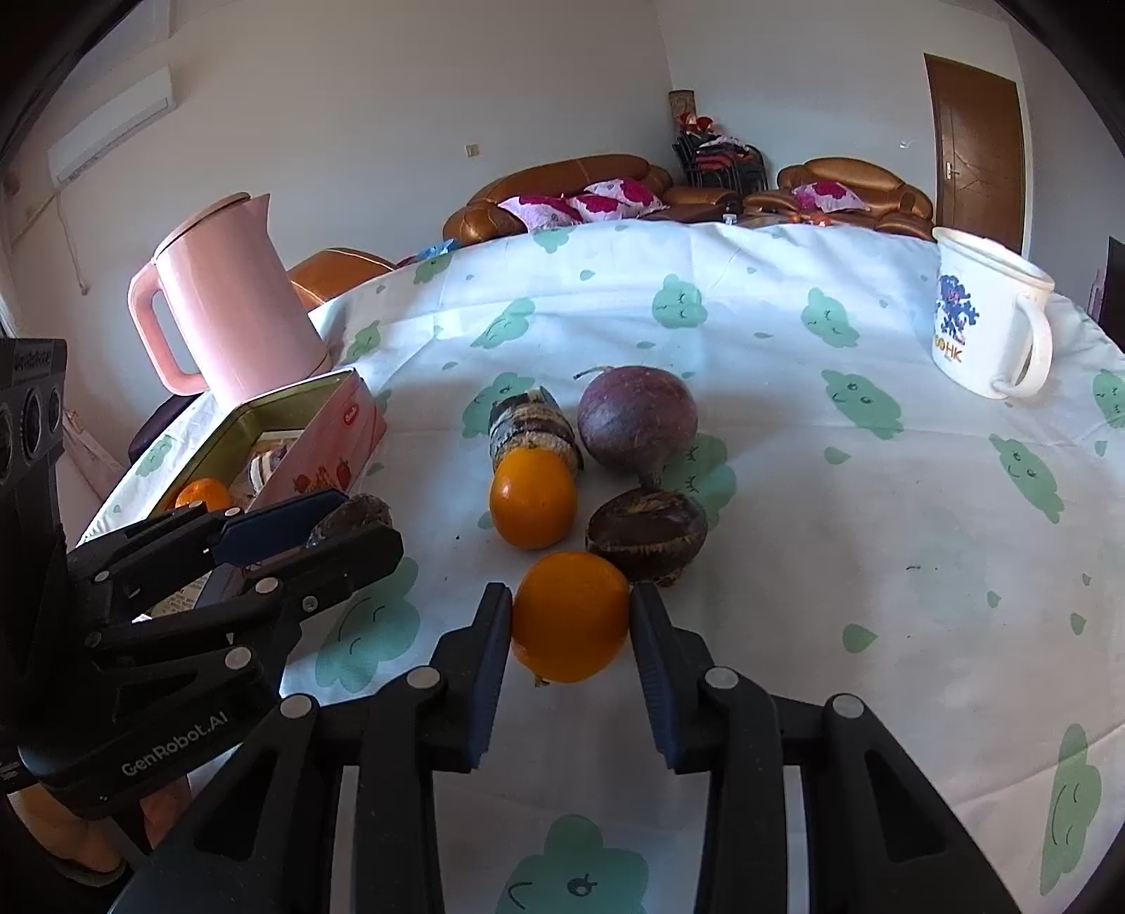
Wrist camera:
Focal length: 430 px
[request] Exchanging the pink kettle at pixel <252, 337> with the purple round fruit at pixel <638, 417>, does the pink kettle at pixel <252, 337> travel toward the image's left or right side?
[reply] right
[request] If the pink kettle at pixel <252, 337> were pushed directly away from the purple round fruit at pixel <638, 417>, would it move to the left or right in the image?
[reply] left
